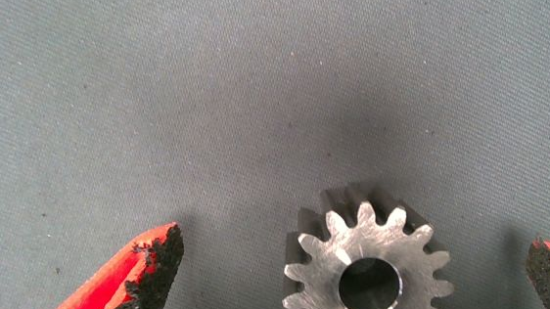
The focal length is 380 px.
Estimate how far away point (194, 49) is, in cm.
10.9
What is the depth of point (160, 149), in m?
0.111
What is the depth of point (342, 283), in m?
0.102
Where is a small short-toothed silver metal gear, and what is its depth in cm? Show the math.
Position in the image: (379, 247)
Edge pixels: (298, 263), (430, 302)
Size in the image = √((430 − 298)² + (302 − 263)²) = 138 px
True size ≈ 3.4 cm
Distance = focal length × true size ÷ size in the image = 380 × 3.4 ÷ 138 = 9.4 cm
